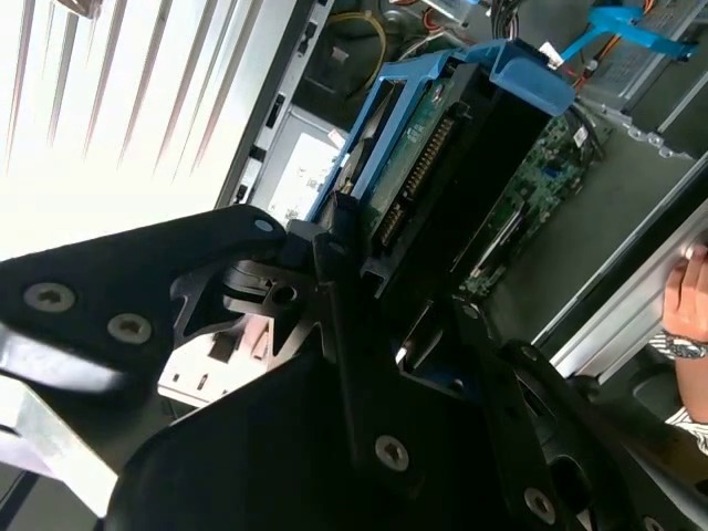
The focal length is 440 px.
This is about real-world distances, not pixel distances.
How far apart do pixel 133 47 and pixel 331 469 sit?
0.518 metres

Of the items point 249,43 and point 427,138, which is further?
point 249,43

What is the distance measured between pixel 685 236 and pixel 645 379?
0.324 meters

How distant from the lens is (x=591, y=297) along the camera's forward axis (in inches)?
16.16

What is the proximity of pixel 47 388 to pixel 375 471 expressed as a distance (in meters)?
0.050

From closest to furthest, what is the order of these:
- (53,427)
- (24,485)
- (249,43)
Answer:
(53,427), (249,43), (24,485)

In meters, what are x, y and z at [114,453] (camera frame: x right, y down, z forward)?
(-0.033, 0.027, 0.061)

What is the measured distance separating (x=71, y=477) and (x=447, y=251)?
93 millimetres

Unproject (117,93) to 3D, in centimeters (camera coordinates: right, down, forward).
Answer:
(-25.7, -18.7, 47.7)

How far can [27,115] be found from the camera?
0.488m

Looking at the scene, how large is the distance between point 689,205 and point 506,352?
1.146 feet

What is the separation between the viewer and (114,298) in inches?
2.87

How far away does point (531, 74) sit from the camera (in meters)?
0.097

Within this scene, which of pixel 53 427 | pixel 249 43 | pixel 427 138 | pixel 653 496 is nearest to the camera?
pixel 53 427

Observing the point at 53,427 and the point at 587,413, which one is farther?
the point at 587,413

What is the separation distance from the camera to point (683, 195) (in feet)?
1.184

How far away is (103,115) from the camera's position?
48.8 cm

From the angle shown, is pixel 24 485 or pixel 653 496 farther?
pixel 24 485

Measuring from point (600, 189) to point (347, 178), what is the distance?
0.397m

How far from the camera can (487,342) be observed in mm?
115

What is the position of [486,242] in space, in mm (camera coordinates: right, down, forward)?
(148, -23, 483)

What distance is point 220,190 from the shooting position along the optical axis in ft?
1.159

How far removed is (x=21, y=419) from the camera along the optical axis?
68 millimetres
